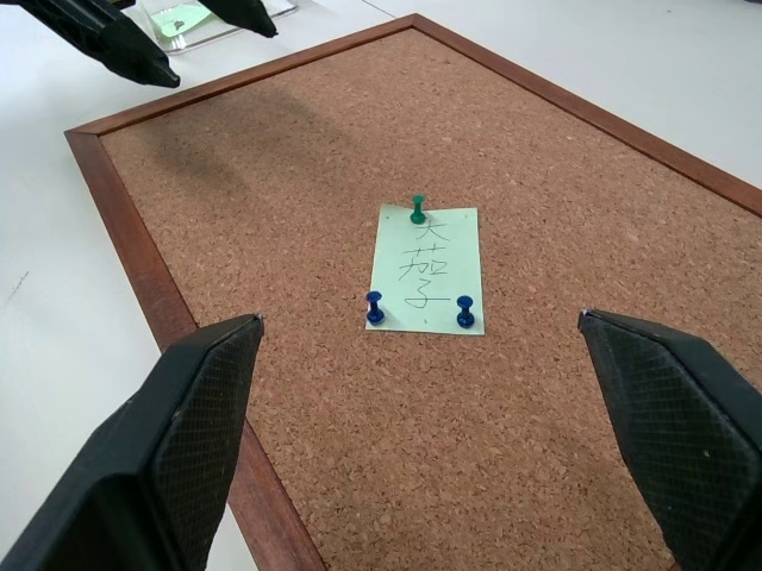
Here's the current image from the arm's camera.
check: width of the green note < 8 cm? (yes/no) Yes.
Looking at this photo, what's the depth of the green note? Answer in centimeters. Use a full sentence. The estimated depth of the green note from the camera is 21.6 cm.
